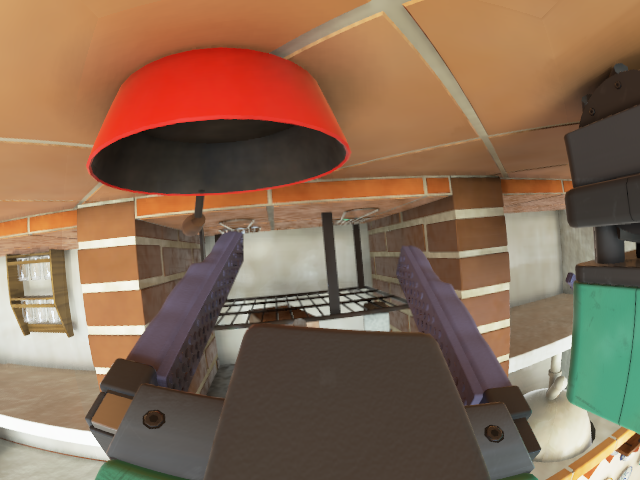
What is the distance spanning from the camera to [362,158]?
0.38m

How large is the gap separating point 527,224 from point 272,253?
3.264ft

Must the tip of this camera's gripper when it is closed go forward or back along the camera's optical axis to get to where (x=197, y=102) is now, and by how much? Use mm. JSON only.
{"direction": "back", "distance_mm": 47}

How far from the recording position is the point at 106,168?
0.18 m

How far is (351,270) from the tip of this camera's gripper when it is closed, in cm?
87.0

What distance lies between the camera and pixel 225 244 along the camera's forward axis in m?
0.15

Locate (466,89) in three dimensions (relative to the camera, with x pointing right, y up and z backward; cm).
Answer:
(10.3, 10.6, -19.9)

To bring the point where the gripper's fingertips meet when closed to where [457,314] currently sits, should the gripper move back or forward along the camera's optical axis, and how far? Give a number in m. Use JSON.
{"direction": "back", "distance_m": 0.059}

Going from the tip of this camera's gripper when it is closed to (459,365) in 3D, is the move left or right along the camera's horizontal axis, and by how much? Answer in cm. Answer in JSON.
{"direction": "right", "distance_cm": 4.1}

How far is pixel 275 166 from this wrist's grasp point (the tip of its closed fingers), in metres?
0.13

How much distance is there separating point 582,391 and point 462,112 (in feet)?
0.80

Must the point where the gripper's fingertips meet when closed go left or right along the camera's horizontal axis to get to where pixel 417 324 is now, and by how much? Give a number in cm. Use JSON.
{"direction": "right", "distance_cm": 3.9}

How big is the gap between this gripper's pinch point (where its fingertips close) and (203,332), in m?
0.08

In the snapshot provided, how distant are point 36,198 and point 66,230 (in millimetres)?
126

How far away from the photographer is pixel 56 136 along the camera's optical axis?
7.30 inches

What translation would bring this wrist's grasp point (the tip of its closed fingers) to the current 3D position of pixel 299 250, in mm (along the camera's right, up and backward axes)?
(-64, -25, -839)

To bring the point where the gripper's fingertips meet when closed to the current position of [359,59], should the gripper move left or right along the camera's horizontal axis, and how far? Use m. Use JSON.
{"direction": "right", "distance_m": 0.021}

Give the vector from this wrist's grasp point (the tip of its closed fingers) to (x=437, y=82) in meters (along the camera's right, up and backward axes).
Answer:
(0.077, 0.111, -0.022)

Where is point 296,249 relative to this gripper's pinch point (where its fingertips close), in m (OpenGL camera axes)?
(-0.073, -0.022, -0.838)

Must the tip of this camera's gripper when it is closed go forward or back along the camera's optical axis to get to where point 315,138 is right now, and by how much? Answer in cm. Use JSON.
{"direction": "forward", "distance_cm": 6.9}
